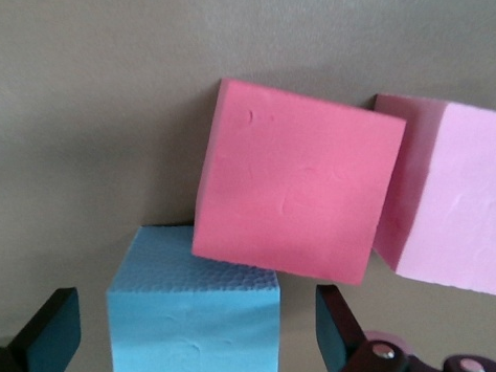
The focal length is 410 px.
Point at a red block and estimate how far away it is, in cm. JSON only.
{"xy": [295, 179], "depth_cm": 13.0}
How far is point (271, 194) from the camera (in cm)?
13.1
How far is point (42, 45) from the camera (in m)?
0.18
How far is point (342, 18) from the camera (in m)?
0.18
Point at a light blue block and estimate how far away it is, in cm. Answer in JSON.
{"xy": [193, 327], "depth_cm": 13.6}
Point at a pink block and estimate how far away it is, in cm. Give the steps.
Pixel: (473, 197)
Edges: (464, 105), (464, 288)
Size in the image = 288 - 105 = 183 px
Actual size ≈ 6.3 cm
Depth = focal length · actual size / size in the image = 410 · 6.3 / 183 = 14.1 cm
